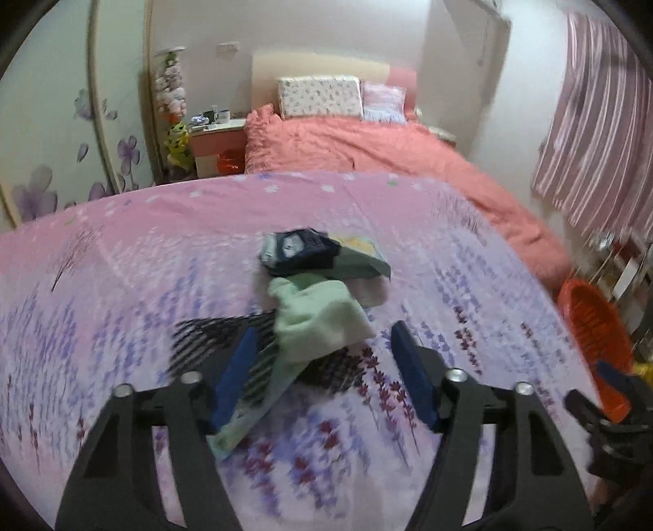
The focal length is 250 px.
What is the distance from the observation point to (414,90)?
1767 millimetres

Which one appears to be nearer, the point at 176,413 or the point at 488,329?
the point at 176,413

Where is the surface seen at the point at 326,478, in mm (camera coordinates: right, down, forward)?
(1, 126, 110)

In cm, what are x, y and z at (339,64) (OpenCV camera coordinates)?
(11.9, -162.4, 152.1)

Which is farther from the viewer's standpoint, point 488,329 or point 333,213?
point 333,213

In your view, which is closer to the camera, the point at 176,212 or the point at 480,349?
the point at 480,349

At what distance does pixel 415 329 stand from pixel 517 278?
183 millimetres

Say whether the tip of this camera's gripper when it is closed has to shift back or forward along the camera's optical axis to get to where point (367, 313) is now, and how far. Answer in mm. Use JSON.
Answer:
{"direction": "forward", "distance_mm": 70}

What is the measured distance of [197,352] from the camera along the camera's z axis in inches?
6.09

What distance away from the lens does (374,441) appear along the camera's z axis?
130 mm

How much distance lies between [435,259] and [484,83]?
10.155ft

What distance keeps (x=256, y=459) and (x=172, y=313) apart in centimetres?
13.0

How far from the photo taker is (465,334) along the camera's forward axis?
192mm

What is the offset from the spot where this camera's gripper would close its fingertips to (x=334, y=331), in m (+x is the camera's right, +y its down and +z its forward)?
(0.006, 0.004, 0.017)

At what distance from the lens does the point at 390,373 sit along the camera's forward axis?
165 millimetres

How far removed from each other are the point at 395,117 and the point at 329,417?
7.092 ft

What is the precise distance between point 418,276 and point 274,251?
0.459 feet

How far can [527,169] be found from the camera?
179.6 centimetres

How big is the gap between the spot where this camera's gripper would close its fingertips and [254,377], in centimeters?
4.9

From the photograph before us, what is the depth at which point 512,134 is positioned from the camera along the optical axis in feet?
6.012

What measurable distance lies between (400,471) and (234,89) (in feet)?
7.249

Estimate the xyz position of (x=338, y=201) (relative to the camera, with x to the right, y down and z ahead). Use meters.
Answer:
(0.018, -0.086, 0.319)

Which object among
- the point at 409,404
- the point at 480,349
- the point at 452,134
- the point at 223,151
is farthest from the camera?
the point at 452,134

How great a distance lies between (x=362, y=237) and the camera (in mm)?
270

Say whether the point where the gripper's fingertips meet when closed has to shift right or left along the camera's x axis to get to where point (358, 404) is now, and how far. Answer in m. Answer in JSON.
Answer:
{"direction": "right", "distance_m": 0.022}

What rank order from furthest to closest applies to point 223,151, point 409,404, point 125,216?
1. point 223,151
2. point 125,216
3. point 409,404

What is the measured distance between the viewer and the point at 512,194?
6.800 ft
